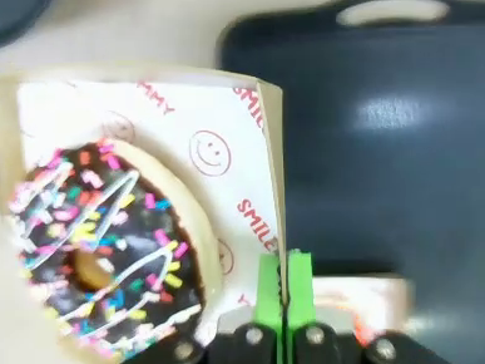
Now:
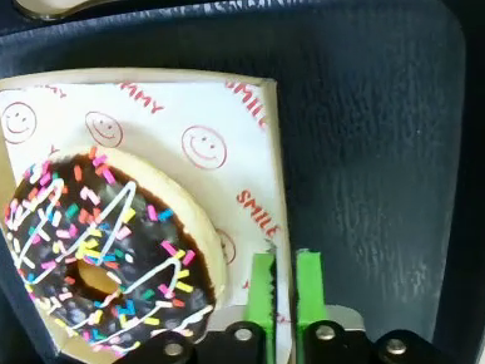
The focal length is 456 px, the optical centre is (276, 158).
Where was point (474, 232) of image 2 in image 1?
out of view
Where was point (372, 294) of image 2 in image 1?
out of view
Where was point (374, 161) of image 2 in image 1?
out of view
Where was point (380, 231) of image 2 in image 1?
out of view
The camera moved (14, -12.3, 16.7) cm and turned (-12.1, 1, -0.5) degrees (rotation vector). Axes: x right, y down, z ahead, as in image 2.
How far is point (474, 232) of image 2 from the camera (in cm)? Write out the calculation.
Match in image 1: out of view, so can't triangulate
Depth by eye: about 17.9 cm
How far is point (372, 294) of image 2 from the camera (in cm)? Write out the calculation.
Match in image 1: out of view, so can't triangulate
Depth by eye: about 21.1 cm
